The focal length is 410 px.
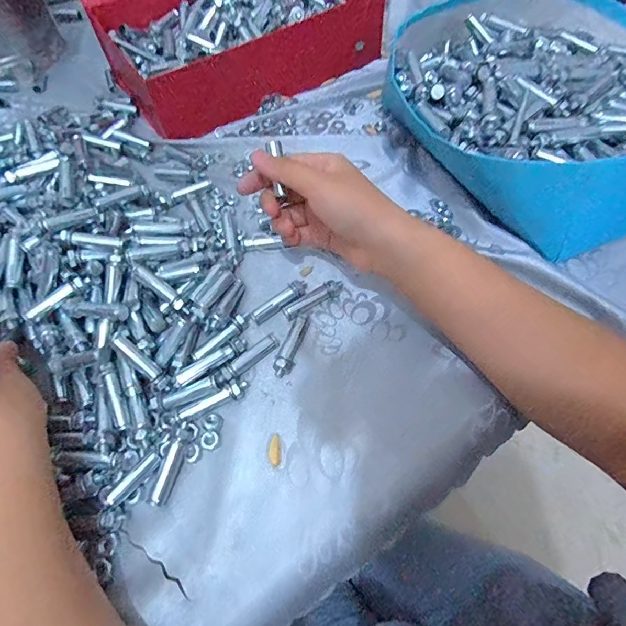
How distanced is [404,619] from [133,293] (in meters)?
0.392

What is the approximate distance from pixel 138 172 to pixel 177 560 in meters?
0.363

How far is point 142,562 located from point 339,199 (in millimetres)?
264

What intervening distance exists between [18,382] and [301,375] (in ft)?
0.626

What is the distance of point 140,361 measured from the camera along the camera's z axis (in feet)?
0.984

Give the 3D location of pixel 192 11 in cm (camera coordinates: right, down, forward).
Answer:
(-14.0, -35.1, 47.9)

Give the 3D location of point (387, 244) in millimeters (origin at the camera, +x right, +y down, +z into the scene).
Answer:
(50, -46, 277)

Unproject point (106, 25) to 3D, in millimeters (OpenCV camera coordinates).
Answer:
(-244, -340, 486)

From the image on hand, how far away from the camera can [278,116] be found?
47.1 cm

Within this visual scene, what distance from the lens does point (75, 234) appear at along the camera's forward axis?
33.3 cm

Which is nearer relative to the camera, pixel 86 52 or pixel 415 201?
pixel 415 201

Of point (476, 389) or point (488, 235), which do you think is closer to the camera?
point (476, 389)

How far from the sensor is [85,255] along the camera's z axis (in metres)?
0.336

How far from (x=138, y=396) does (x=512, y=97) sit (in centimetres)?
38.8

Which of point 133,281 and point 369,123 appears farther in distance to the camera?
point 369,123

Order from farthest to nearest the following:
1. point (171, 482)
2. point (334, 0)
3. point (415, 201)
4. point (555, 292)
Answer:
point (334, 0) → point (415, 201) → point (555, 292) → point (171, 482)

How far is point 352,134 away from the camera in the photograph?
45.9 centimetres

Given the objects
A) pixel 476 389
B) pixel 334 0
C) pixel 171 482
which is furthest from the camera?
pixel 334 0

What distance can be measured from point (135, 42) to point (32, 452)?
0.441m

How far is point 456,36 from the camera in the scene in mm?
451

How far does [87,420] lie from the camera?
11.66 inches

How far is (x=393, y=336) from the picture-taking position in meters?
0.335

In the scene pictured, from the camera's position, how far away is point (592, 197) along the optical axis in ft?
1.099
